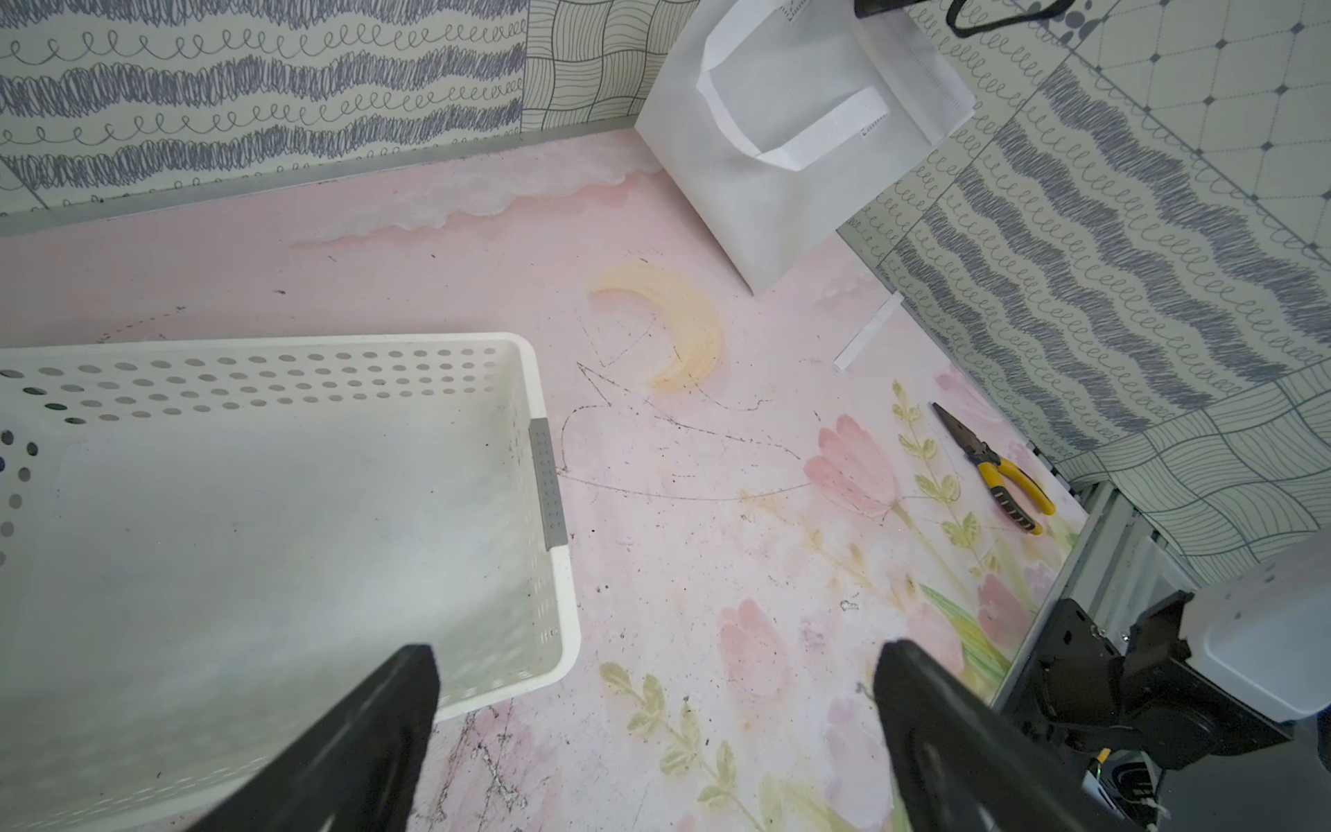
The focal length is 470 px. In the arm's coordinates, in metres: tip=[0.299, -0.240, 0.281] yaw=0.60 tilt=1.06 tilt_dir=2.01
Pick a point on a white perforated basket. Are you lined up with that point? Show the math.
White perforated basket: pixel (274, 509)
Where the gripper would land if it went straight down: (550, 706)
Offset right in the picture ≈ -0.193 m
Offset up in the picture ≈ 0.104 m
Picture right, in the arm's axes = (cos(yaw), sin(yaw)) = (cos(0.60), sin(0.60)) = (0.825, 0.565)
Picture up, in the arm's axes = (-sin(yaw), cos(yaw)) = (-0.565, 0.825)
Move = offset right · picture right + offset up · picture up = -0.193 · (0.825, 0.565) + 0.104 · (-0.565, 0.825) = (-0.218, -0.023) m
Target = tip + move = (0.299, -0.240) + (-0.218, -0.023) = (0.081, -0.263) m
Length of the move = √((-0.218)² + (-0.023)²) = 0.219 m
Lined up (within 0.02 m)? 0.219 ≥ 0.02, so no
